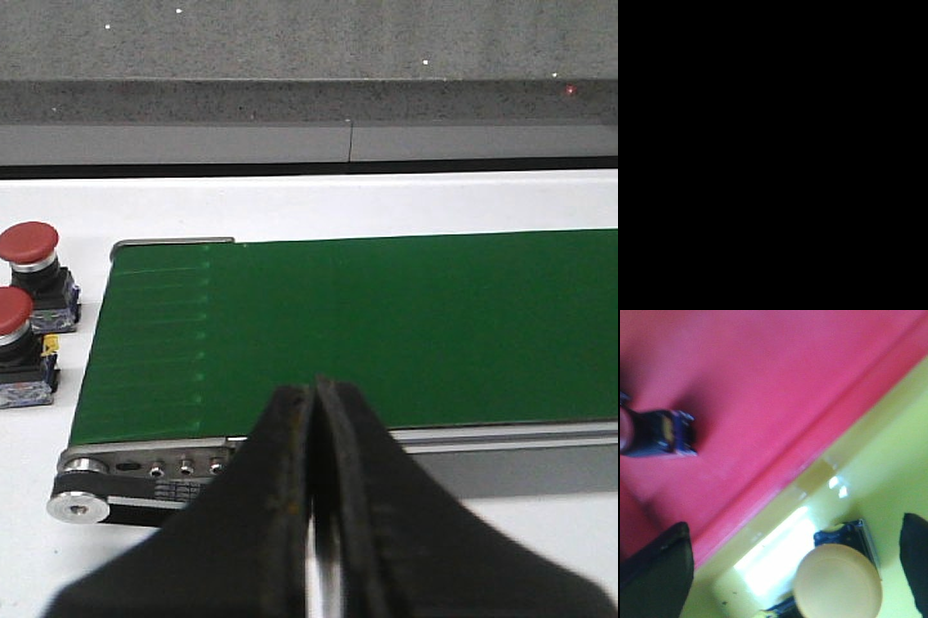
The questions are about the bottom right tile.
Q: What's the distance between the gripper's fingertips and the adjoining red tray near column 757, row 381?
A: 14.2 centimetres
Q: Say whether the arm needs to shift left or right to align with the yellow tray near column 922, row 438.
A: right
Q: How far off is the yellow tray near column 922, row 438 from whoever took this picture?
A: 19.6 centimetres
